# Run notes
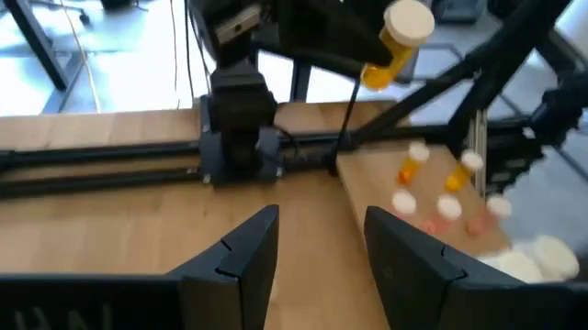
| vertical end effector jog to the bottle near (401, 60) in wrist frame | 2 inches up. |
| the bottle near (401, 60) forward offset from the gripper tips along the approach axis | 4 inches. |
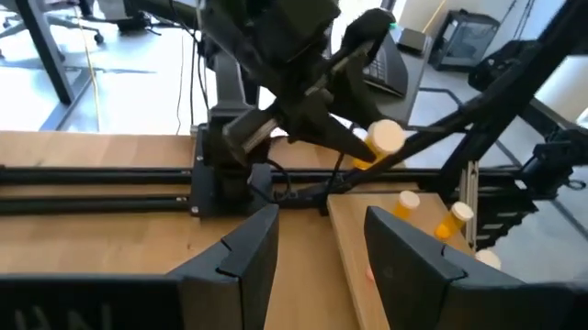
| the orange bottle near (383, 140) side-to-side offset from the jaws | 2 inches to the right. |
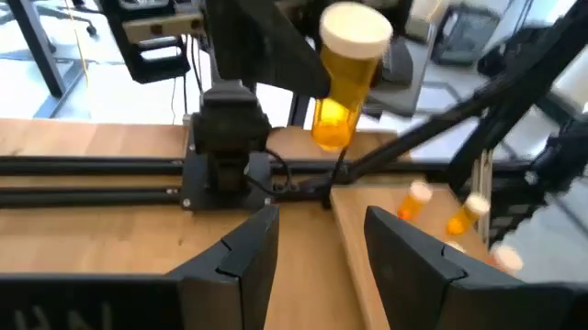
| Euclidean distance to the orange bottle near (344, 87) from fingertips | 3 inches. |
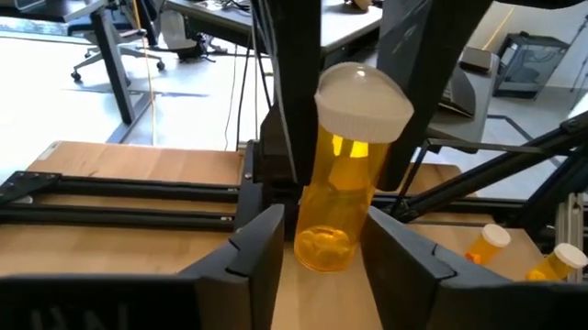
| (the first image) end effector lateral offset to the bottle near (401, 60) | 2 inches to the right. |
